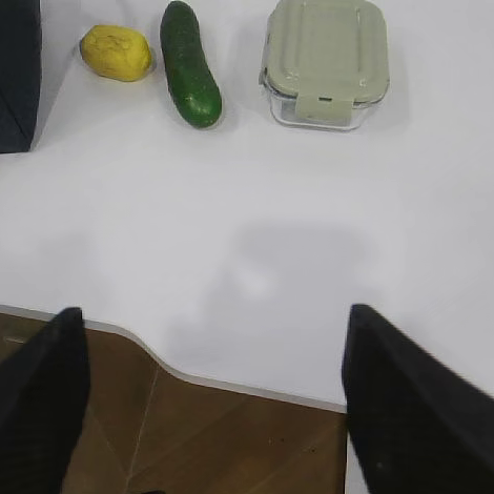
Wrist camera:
[request] Along the gripper's forward direction, how far do the fingertips have left to the lemon at pixel [117, 52]?
[A] 40.5 centimeters
[B] 67.9 centimeters
[C] 113.8 centimeters
[D] 190.8 centimeters
[reply] [A]
[request] How far must I translate sideways so my jaws align with the lemon at pixel [117, 52]?
[A] 8.1 centimeters to the right
[B] 8.1 centimeters to the left
[reply] [B]
